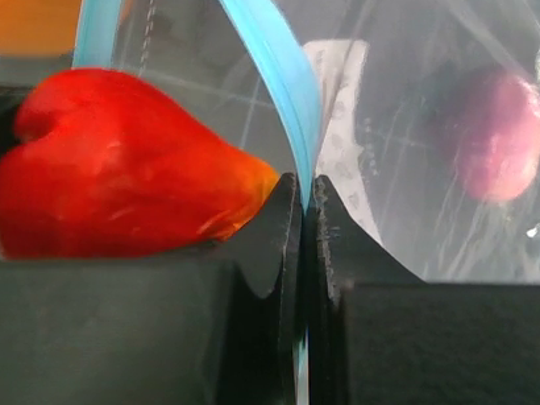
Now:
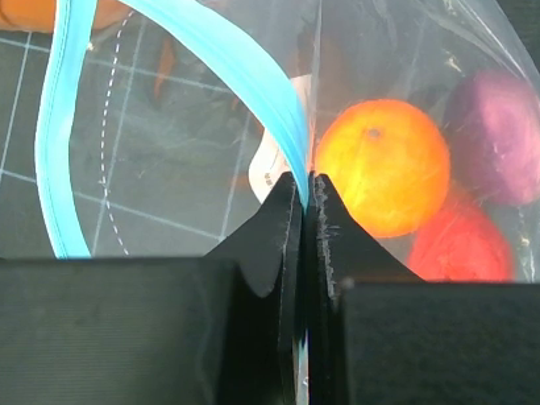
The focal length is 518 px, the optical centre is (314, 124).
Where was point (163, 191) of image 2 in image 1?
hidden
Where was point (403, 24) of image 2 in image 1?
[414, 31]
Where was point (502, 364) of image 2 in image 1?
on the gripper
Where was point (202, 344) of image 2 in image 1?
on the gripper
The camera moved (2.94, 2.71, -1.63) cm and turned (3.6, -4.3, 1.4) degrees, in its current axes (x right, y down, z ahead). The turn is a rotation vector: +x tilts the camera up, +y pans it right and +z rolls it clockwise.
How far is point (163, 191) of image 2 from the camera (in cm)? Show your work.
Match in image 1: hidden, so can't triangulate
Estimated depth ~ 39.7 cm
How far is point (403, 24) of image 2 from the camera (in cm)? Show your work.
Match in image 1: (414, 31)
Lens distortion: small
Without the rotation = (414, 31) rotated by (-3.6, 4.3, -1.4) degrees = (452, 60)
Parallax in x = 452 - 403 = 49 px
Pixels from centre = 452 - 314 = 138 px
Depth = (focal length * move right - pixels from centre * move ahead) / parallax = (518 * 2.94 - 138 * (-1.63)) / 49 = (1522.92 - (-224.94)) / 49 = 1747.86 / 49 = 35.7 cm
